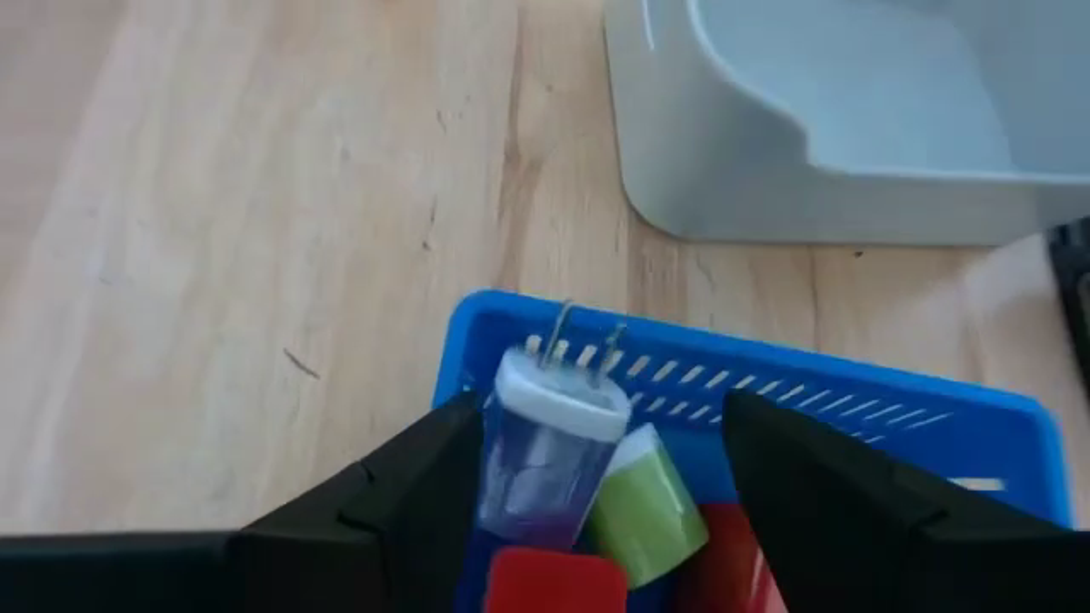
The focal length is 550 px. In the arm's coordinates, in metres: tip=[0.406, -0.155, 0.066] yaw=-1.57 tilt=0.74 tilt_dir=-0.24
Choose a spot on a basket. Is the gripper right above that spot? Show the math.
Basket: pixel (971, 431)
Spot straight below the gripper: (593, 413)
Gap right in the picture ≈ 0.110 m
Gap up in the picture ≈ 0.002 m
Picture right, in the arm's axes = (cos(yaw), sin(yaw)) = (cos(-1.57), sin(-1.57)) = (0.001, -1.000)
Picture up, in the arm's axes = (-sin(yaw), cos(yaw)) = (1.000, 0.001)
Move = gap right × picture right + gap up × picture up = 0.110 × (0.001, -1.000) + 0.002 × (1.000, 0.001) = (0.002, -0.110) m
New position = tip + move = (0.406, -0.155) + (0.002, -0.110) = (0.408, -0.265) m
Length of the move = √(0.002² + (-0.110)²) = 0.110 m
Lined up (within 0.02 m)? 0.110 ≥ 0.02, so no
